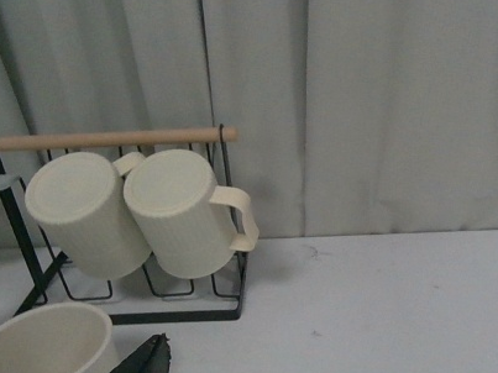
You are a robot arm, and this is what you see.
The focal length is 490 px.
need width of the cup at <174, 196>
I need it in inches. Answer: Approximately 3.2 inches.
